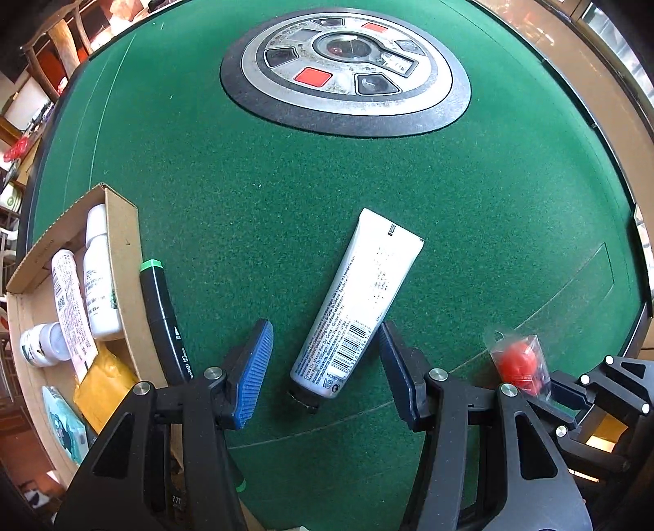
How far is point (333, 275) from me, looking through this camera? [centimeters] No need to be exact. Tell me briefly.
Point (333, 275) has a depth from the camera of 13 centimeters.
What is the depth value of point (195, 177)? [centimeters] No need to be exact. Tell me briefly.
The range from the camera to point (195, 177) is 14 centimeters.
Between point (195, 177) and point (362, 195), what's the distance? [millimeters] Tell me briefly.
From point (195, 177) to point (362, 195) it is 102 millimeters.
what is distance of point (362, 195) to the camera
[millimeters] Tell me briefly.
In camera coordinates, point (362, 195) has a depth of 133 millimeters.
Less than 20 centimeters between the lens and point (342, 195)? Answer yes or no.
yes
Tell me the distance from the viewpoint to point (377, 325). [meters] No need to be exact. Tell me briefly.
The distance between the lens and point (377, 325) is 0.11 meters.
